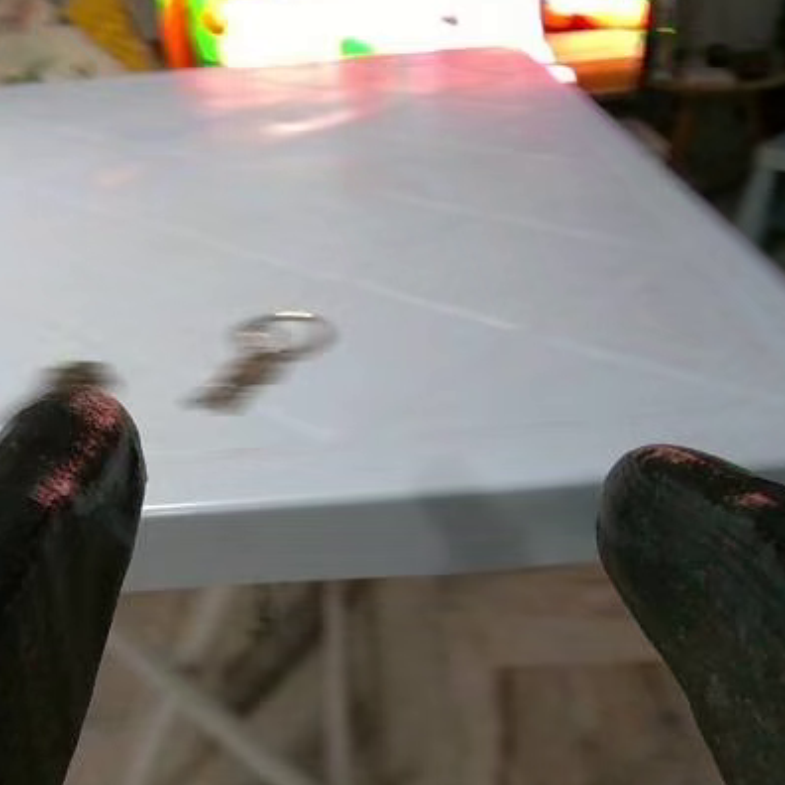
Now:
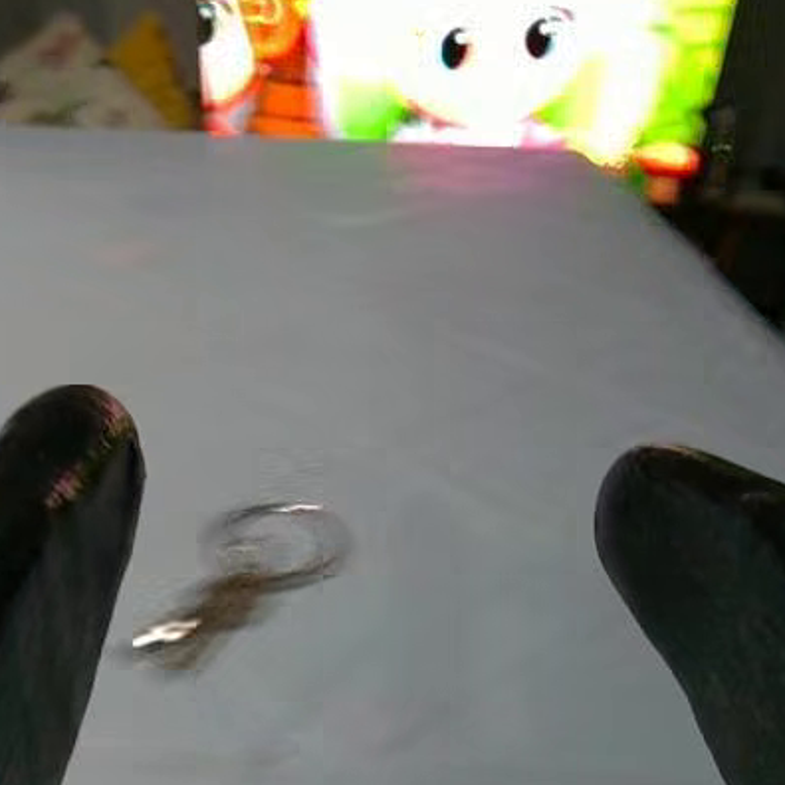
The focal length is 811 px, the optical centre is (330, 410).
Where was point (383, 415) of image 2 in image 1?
[353, 252]
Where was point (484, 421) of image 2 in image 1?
[432, 246]
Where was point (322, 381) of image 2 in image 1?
[303, 237]
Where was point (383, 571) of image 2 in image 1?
[362, 341]
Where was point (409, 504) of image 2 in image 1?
[378, 302]
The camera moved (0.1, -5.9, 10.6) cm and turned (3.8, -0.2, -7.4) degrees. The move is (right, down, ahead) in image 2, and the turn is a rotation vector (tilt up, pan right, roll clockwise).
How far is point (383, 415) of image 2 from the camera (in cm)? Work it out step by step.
Same point in image 1: (353, 252)
Lens distortion: small
Without the rotation = (353, 252) rotated by (-3.8, 0.2, 7.4) degrees = (372, 311)
Disparity in y = 311 − 415 = -104 px
Pixels from centre = 311 − 410 = -99 px
Depth = (focal length × move down − pixels from centre × move ahead) / disparity = (811 × (-5.9) − (-99) × 10.6) / (-104) = (-4784.9 − (-1049.4)) / (-104) = -3735.5 / (-104) = 35.9 cm
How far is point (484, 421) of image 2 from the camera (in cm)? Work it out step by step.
Same point in image 1: (432, 246)
Lens distortion: small
Without the rotation = (432, 246) rotated by (-3.8, 0.2, 7.4) degrees = (450, 316)
Disparity in y = 316 − 421 = -105 px
Pixels from centre = 316 − 410 = -94 px
Depth = (focal length × move down − pixels from centre × move ahead) / disparity = (811 × (-5.9) − (-94) × 10.6) / (-105) = (-4784.9 − (-996.4)) / (-105) = -3788.5 / (-105) = 36.1 cm
